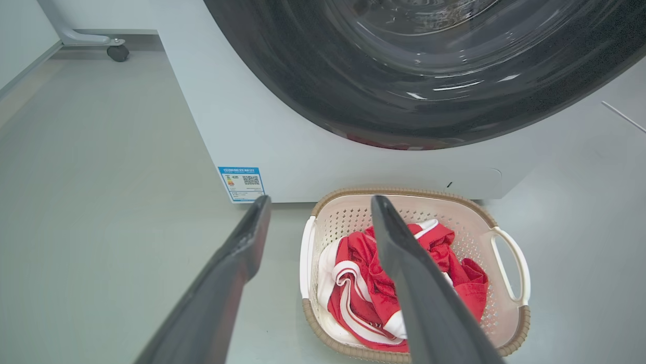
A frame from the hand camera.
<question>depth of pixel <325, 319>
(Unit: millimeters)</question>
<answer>383 millimeters</answer>
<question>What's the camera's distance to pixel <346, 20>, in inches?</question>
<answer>11 inches</answer>
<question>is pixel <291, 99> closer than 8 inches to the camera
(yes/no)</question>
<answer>No</answer>
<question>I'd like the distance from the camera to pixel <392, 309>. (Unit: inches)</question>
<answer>15 inches</answer>
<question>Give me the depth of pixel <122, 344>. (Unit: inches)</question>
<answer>15 inches</answer>
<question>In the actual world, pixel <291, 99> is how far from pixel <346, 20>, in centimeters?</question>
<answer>10 centimeters</answer>
